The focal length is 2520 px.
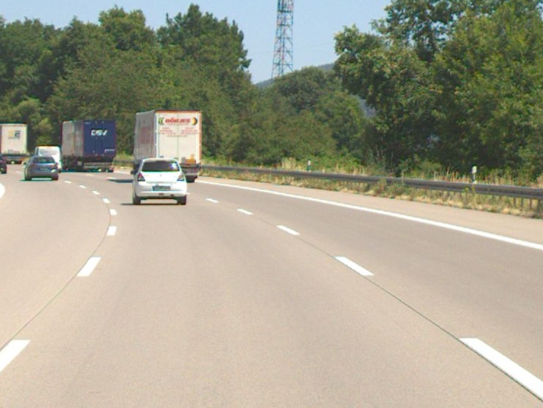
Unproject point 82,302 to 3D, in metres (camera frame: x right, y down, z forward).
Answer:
(-1.99, 1.03, 26.54)

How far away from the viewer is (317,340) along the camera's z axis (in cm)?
2084

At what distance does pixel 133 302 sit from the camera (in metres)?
26.5

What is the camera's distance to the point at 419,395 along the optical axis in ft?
53.6

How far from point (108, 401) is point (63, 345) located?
15.3 feet

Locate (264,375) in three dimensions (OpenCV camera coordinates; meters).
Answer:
(-0.05, 1.20, 17.84)

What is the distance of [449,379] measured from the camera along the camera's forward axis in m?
17.5

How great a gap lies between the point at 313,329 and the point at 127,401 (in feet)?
22.2

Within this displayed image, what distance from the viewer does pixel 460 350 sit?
19888 mm

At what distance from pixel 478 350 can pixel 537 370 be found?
1754 millimetres

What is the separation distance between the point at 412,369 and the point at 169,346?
2844 mm

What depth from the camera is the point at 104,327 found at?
2259cm

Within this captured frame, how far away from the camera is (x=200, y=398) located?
52.5ft

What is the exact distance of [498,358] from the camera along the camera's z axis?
762 inches

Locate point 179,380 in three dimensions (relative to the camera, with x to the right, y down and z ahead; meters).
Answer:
(-0.64, 1.21, 17.44)

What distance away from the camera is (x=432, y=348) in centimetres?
2014
